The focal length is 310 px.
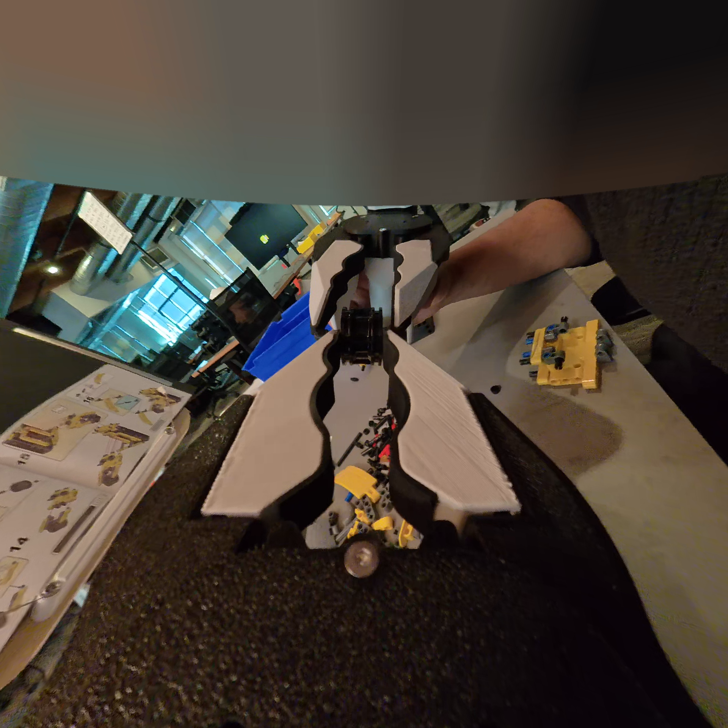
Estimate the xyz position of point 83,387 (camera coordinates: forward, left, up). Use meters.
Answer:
(0.412, 0.378, -0.032)

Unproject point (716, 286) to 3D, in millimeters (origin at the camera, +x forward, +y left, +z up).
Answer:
(122, -141, 31)

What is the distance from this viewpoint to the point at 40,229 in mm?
3904

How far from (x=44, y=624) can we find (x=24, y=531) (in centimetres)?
8.2

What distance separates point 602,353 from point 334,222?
186.95 inches

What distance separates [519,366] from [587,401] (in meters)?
0.069

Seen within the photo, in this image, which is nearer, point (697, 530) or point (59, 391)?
point (697, 530)

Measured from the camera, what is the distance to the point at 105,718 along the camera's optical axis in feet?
0.121

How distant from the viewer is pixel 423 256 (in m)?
0.199

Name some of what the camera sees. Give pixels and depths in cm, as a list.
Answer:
- open instruction booklet (79, 453): 34.7 cm
- blue bin (283, 342): 54.7 cm
- grey table (552, 434): 21.7 cm

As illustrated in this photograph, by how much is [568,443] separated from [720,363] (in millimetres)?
92

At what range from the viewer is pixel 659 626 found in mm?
131

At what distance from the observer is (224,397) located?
4.308 metres

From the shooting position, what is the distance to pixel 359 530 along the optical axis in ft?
0.859

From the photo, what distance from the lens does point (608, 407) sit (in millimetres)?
206

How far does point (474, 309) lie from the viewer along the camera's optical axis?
0.396 metres

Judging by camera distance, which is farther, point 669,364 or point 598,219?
point 669,364

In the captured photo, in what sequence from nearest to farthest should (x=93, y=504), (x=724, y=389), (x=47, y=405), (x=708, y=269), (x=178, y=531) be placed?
(x=178, y=531) < (x=708, y=269) < (x=724, y=389) < (x=93, y=504) < (x=47, y=405)
